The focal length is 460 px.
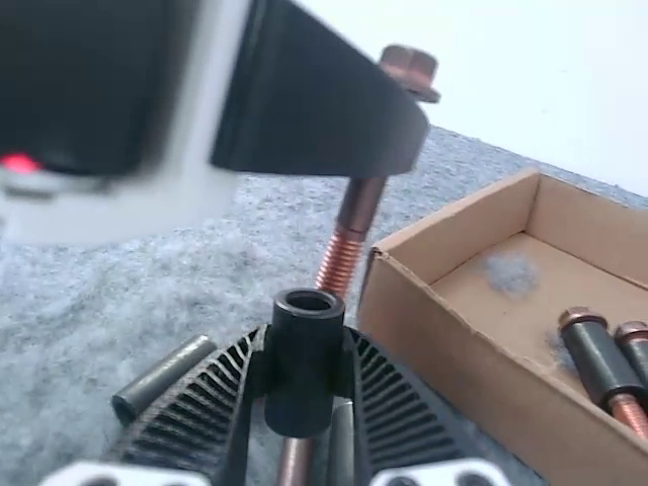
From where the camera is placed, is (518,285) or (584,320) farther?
(518,285)

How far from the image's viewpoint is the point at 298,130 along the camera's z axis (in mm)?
66

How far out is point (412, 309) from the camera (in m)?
0.168

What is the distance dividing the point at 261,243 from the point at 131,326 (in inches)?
3.18

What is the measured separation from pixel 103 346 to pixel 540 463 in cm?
16.1

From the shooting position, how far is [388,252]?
17.8 centimetres

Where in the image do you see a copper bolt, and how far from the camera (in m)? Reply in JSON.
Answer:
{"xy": [296, 461], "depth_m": 0.142}

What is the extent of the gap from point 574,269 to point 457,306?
85mm

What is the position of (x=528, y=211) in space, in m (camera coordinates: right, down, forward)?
(0.114, -0.019, 0.269)

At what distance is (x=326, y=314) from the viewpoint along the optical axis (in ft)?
0.361

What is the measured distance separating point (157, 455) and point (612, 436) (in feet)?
0.390

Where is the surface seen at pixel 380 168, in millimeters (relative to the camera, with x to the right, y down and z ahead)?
(9, -15, 90)

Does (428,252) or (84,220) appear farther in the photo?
(428,252)

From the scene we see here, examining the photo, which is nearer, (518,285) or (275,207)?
(518,285)

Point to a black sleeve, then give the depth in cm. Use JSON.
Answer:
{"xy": [305, 349], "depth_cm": 11.0}

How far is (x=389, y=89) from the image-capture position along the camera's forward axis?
0.081m

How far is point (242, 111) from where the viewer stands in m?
0.059

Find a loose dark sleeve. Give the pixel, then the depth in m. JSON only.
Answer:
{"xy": [163, 378], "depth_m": 0.149}

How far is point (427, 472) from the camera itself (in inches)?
2.89

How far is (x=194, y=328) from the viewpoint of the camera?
0.189 meters
